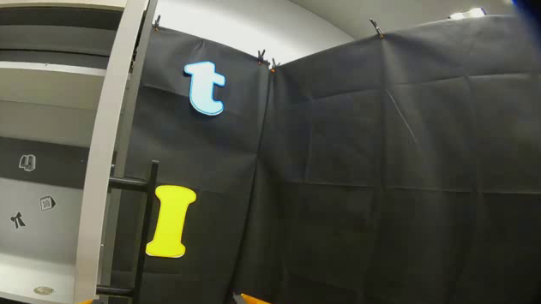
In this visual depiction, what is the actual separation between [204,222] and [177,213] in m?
0.133

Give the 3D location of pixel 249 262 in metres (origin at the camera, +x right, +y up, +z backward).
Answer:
(-0.065, -0.535, -1.107)

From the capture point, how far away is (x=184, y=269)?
3.228ft

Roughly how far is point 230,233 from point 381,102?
859 mm

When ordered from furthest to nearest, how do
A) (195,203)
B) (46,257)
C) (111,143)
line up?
1. (195,203)
2. (46,257)
3. (111,143)

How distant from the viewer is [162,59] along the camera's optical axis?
1.055 meters

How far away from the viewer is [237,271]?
3.697 feet

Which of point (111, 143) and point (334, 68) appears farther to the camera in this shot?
point (334, 68)

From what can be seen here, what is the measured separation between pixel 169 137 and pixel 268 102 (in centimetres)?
57.2

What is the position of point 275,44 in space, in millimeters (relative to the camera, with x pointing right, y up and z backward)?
(93, 825, -1775)

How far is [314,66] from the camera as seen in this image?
122.7cm

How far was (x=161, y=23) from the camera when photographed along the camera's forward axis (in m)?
1.196

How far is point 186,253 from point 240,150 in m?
0.558

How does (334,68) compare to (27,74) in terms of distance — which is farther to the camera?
(334,68)

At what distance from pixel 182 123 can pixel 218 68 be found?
37.9 cm

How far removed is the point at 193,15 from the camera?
140.5 cm

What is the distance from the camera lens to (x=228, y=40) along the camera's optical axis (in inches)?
55.66

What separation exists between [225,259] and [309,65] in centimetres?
106.5

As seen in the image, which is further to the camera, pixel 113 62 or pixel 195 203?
pixel 195 203

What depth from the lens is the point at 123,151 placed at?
358mm

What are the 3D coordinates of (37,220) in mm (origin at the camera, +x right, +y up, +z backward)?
(-558, -190, -472)

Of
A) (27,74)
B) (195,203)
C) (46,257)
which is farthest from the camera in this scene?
(195,203)

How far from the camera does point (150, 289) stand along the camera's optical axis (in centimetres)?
87.7
